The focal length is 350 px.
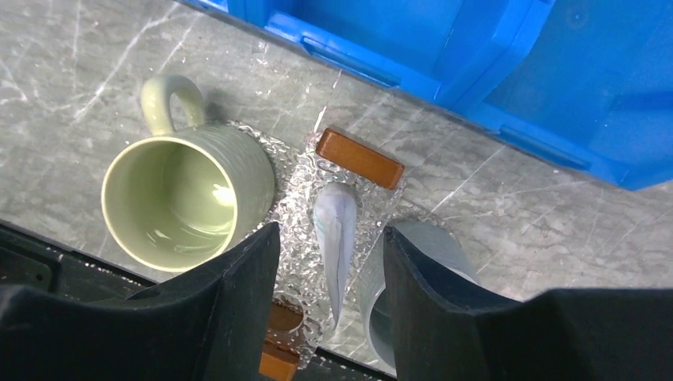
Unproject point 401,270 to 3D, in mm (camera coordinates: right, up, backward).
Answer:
(17, -23, -97)

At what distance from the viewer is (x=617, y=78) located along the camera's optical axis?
286 mm

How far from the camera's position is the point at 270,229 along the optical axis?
0.135 m

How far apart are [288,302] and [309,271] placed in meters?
0.033

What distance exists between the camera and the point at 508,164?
306 mm

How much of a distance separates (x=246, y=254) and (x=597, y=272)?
357 mm

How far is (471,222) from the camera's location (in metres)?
0.317

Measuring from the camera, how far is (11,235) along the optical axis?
0.323 meters

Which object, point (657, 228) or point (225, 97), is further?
point (657, 228)

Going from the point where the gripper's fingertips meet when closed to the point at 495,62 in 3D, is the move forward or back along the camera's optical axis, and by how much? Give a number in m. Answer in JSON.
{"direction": "forward", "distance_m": 0.042}

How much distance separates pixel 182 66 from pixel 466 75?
22.9 centimetres

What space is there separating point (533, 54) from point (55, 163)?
430mm

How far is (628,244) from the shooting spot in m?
0.320

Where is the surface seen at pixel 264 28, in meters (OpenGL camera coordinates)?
(-0.053, 0.109, -0.233)

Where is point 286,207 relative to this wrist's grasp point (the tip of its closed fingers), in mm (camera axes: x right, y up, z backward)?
(-45, 2, -163)

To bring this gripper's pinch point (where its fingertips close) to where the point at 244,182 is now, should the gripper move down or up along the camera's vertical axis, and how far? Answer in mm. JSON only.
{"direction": "up", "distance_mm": 23}

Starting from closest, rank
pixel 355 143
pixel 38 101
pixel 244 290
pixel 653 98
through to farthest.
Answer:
pixel 244 290 < pixel 355 143 < pixel 653 98 < pixel 38 101

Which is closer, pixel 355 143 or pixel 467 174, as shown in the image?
pixel 355 143

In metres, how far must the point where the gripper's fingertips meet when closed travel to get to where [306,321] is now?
0.145

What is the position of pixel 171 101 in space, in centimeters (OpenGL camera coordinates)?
(-14.9, 7.5, -29.6)

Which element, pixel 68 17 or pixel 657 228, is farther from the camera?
pixel 657 228

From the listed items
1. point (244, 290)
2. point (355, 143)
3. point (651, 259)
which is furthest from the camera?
point (651, 259)

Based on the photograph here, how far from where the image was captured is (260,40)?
286 millimetres

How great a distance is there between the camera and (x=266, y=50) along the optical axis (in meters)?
0.287

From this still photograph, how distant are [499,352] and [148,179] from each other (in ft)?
0.907

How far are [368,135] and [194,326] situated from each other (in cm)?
25.2

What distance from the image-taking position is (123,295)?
0.334 m
